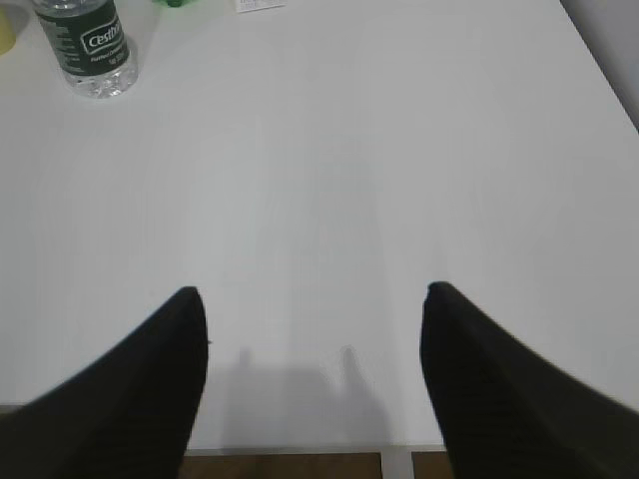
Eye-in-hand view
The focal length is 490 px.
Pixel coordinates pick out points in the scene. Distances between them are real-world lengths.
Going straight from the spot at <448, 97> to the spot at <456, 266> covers 0.17 metres.
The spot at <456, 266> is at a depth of 0.33 metres.
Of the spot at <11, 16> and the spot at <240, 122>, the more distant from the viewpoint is the spot at <11, 16>.
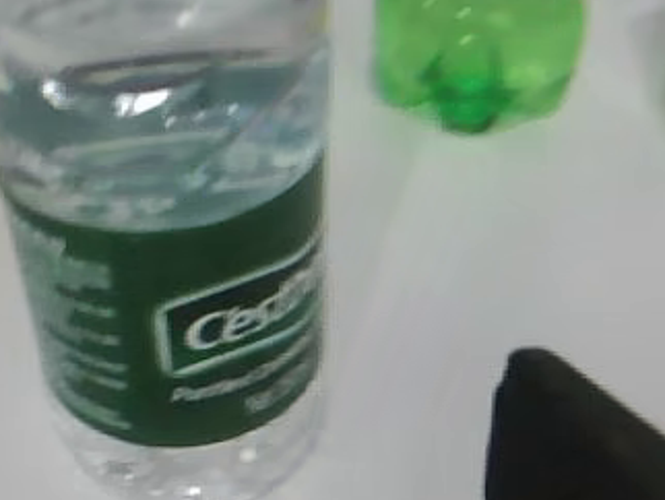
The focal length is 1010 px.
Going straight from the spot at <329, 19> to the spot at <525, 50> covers 0.08 metres.
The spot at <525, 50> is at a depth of 0.29 metres.
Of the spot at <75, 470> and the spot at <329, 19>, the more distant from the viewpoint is the spot at <329, 19>.
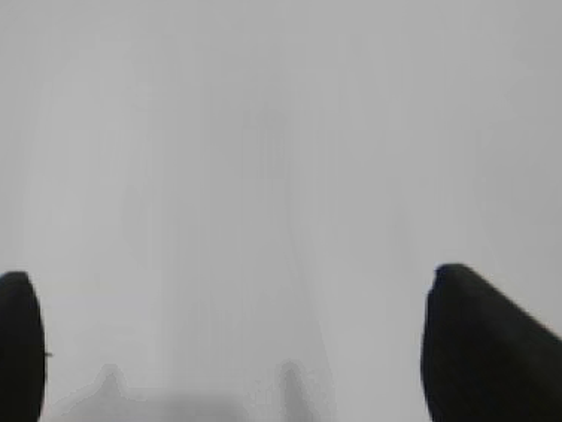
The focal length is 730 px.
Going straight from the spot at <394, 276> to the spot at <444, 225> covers 0.04 metres.
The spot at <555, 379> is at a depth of 0.09 metres.
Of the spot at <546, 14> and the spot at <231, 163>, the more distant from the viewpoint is the spot at <546, 14>.
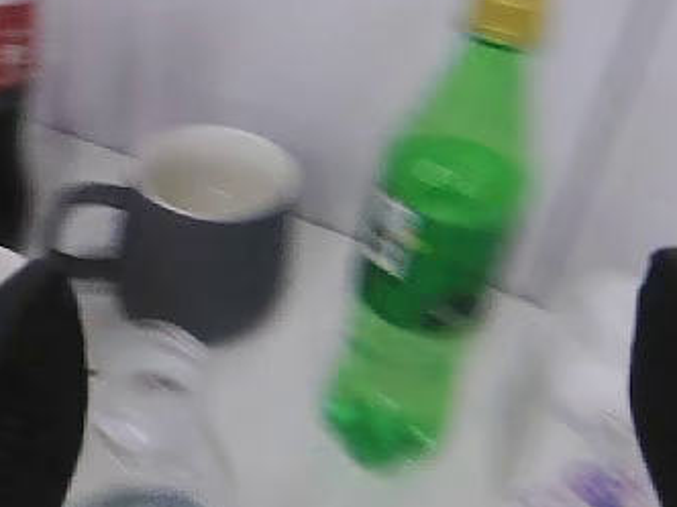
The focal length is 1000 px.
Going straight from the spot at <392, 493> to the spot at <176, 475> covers 0.09 metres.
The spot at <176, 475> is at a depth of 0.43 metres.
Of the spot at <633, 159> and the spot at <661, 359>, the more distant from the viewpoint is the spot at <633, 159>.
